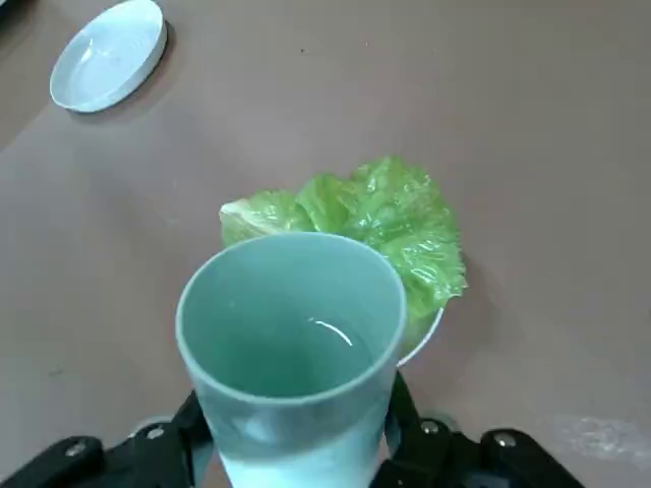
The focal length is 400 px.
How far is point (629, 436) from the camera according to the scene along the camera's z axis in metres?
0.21

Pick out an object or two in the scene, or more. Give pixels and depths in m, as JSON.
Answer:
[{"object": "smaller grey dish", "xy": [426, 329], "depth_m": 0.220}, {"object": "lettuce", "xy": [387, 218], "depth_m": 0.244}, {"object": "green cup", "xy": [290, 347], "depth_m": 0.163}]

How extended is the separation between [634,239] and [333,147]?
9.04 inches

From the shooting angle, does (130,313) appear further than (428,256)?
Yes

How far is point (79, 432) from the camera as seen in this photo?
1.071 ft

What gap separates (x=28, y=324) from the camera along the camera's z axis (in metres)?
0.39

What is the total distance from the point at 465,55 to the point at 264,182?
208 mm

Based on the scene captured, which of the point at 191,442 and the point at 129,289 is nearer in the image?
the point at 191,442

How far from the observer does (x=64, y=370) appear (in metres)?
0.36

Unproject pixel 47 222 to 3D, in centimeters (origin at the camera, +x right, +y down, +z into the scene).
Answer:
(-31.9, -2.7, 44.6)

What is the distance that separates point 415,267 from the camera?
229 mm

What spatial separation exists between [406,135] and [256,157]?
14.1 centimetres

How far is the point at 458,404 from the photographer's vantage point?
0.798 feet

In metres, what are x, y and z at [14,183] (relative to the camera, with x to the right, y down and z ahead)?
(-0.397, -0.079, 0.496)

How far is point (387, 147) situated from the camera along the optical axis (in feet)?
1.08

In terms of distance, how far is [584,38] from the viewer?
30.8 centimetres

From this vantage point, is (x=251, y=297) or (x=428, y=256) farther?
(x=428, y=256)

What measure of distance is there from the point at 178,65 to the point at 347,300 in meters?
0.45
